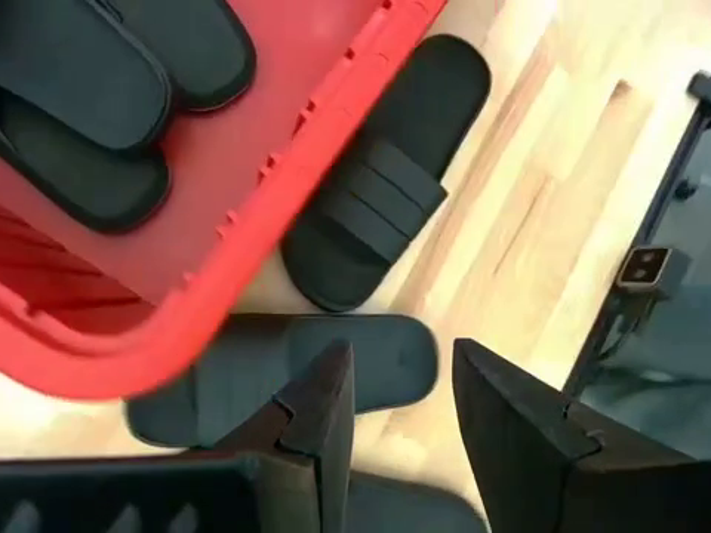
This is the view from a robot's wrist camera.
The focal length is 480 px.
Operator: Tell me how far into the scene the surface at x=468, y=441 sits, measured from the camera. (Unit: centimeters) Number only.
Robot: 9.5
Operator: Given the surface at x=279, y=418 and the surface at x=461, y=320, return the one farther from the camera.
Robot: surface at x=461, y=320
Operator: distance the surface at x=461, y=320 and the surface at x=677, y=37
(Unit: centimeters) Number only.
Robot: 39.2
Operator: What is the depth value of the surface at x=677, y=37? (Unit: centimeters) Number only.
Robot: 50.7
